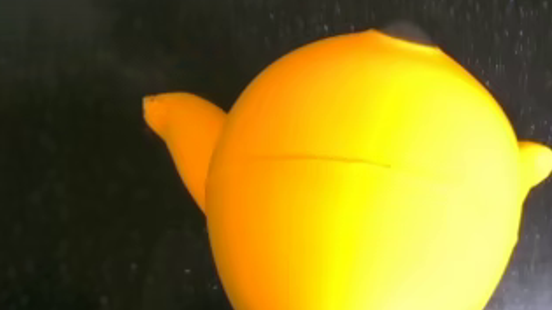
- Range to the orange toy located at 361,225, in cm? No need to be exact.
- About 7 cm from the camera.
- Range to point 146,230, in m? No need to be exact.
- About 0.21 m.
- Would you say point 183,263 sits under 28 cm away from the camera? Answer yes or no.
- Yes.
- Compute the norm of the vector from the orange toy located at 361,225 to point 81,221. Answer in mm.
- The distance is about 160 mm.
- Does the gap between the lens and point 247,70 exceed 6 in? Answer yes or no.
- Yes.
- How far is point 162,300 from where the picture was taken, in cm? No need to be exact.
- Its depth is about 20 cm.
